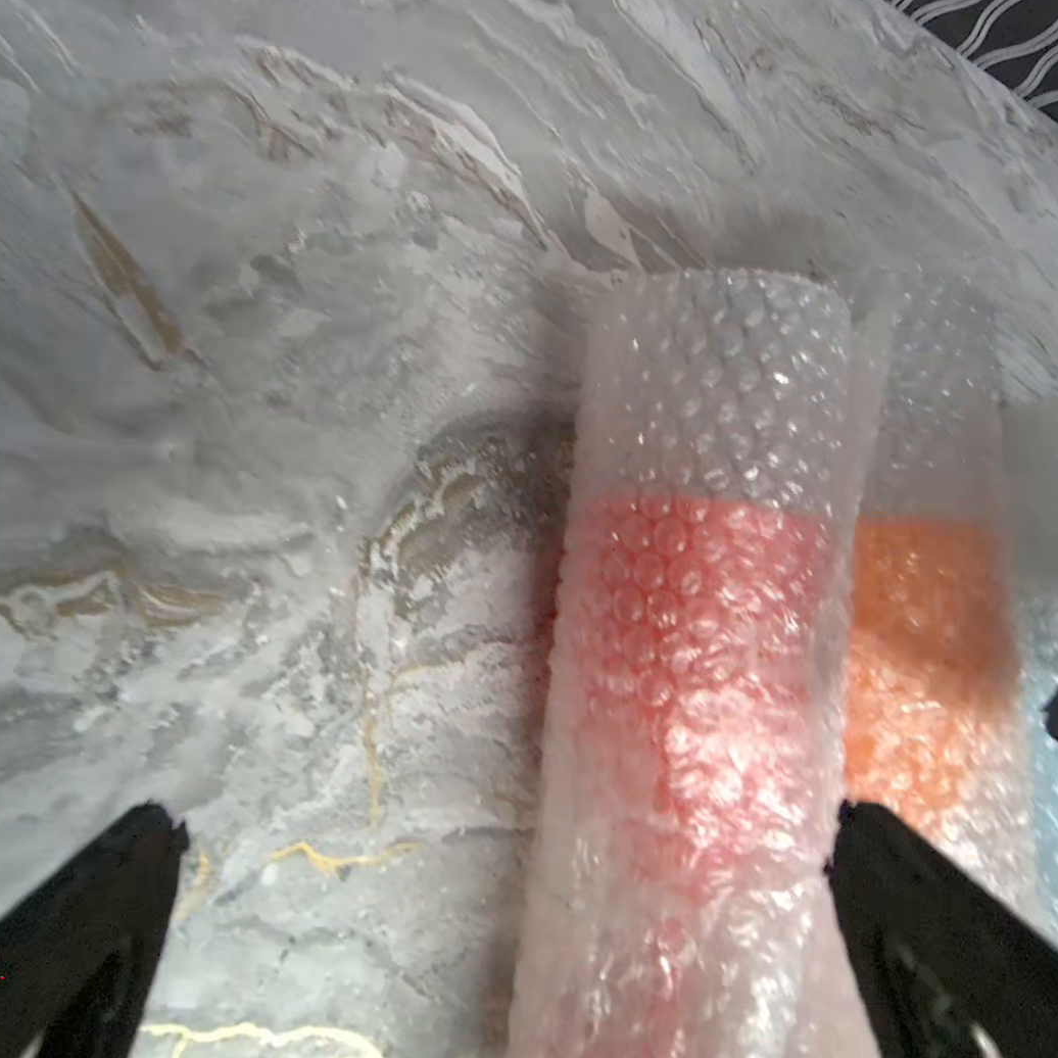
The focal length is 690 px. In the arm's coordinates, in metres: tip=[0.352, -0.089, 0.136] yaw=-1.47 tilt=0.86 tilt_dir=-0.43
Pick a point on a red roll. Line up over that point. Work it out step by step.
Red roll: at (705, 626)
Going straight down, the gripper lands at: (300, 746)
Offset right in the image ≈ 0.090 m
Offset up in the image ≈ 0.031 m
Image right, in the arm's axes = (cos(yaw), sin(yaw)) = (cos(-1.47), sin(-1.47)) = (0.101, -0.995)
Image up, in the arm's axes = (-sin(yaw), cos(yaw)) = (0.995, 0.101)
Move = offset right · image right + offset up · image up = 0.090 · (0.101, -0.995) + 0.031 · (0.995, 0.101) = (0.040, -0.086) m
Goal = tip + move = (0.352, -0.089) + (0.040, -0.086) = (0.392, -0.175) m
Length of the move = √(0.040² + (-0.086)²) = 0.095 m
Lined up to begin with (within 0.02 m)? 0.095 ≥ 0.02, so no
